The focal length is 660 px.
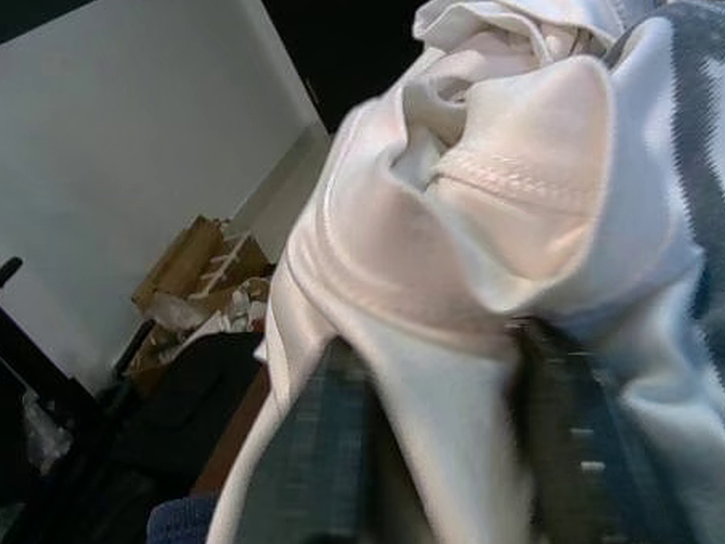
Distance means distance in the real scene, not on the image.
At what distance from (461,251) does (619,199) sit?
0.024 m

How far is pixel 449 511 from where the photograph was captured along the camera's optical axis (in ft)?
0.264

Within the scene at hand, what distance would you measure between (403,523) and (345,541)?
1.6 cm

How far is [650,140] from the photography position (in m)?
0.111

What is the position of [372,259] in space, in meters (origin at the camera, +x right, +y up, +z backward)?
(0.002, 0.002, -0.100)

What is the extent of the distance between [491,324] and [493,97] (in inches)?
1.68

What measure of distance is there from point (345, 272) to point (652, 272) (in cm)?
4.6

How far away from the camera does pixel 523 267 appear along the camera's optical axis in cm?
9.5

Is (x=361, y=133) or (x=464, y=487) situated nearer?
(x=464, y=487)

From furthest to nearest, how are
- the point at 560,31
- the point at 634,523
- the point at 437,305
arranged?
the point at 560,31 → the point at 437,305 → the point at 634,523

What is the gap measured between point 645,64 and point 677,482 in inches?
2.99

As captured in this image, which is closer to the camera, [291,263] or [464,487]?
[464,487]

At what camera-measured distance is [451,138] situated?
12.1 centimetres

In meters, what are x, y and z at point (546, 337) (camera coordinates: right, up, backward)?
(0.026, -0.009, -0.090)

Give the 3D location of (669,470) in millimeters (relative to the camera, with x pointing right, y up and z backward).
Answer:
(40, -26, -83)

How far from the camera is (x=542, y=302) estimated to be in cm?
9.1

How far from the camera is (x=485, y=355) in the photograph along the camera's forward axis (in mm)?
93

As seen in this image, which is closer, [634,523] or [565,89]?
[634,523]

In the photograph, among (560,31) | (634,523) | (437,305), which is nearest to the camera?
(634,523)

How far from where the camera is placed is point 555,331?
0.092 m

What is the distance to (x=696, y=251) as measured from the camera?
101mm

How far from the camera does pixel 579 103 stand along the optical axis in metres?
0.099
